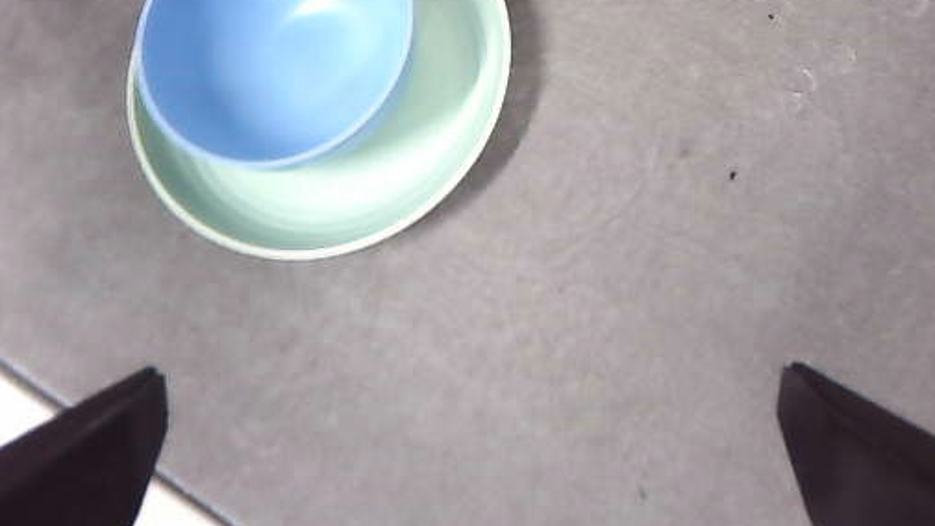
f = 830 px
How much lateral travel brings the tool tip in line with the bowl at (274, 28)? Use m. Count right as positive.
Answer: -0.105
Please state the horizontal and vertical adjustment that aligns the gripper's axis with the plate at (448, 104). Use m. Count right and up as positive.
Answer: [-0.012, -0.038]
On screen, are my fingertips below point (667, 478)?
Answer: no
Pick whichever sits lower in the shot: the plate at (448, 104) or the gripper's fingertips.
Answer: the gripper's fingertips
